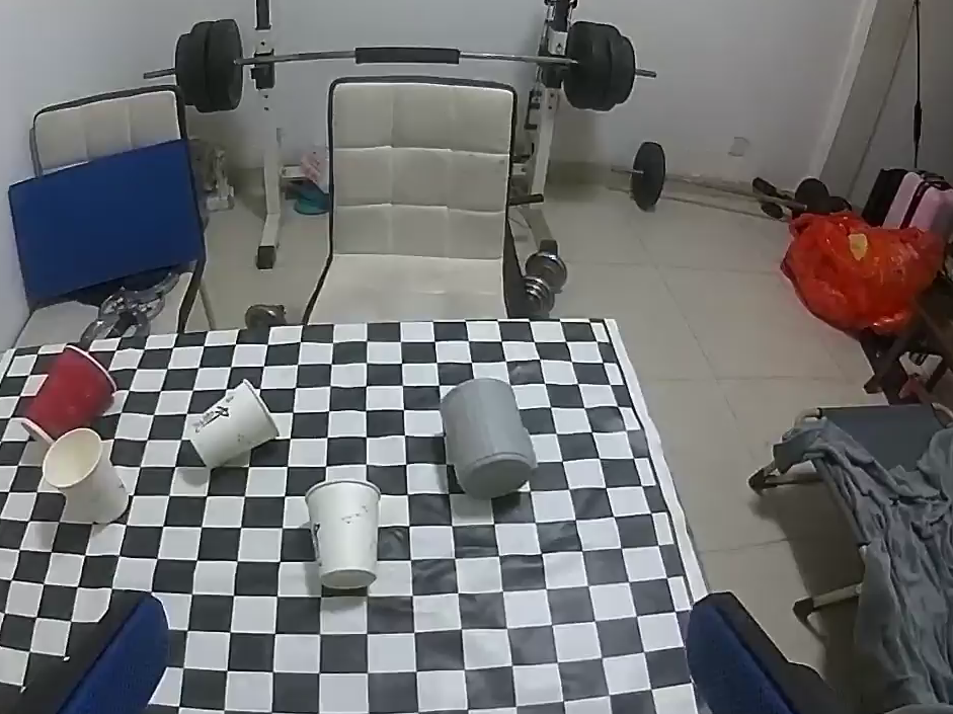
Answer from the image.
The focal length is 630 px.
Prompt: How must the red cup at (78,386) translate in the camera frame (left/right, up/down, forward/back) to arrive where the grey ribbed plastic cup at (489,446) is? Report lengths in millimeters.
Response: right 472, down 65 and back 44

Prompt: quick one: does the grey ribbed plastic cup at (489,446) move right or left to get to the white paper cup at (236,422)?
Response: left

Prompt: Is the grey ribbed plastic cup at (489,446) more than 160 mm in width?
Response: no

